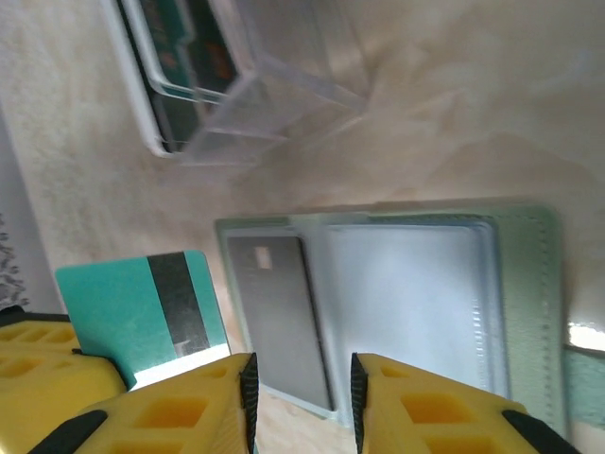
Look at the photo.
What's the planar correction from the current tool axis to the teal card at (x=113, y=303), in inches? Reply in plain English. 2.4 in to the left and 0.0 in up in the gripper's frame.
how much do i slide the jaws over and up or down so they're lined up on the card holder at (x=535, y=313)
[inches] Reply in plain English. Correction is 2.6 in to the right and 0.2 in up.
Could you estimate how far the dark grey card at (x=278, y=313) is from the fingertips of the gripper, in inches? Reply in plain English. The fingertips are 3.6 in from the dark grey card at (x=278, y=313).
What's the z-distance of the card holder at (x=535, y=313) from the camera, in inches? Reply in plain English. Approximately 4.2 in.
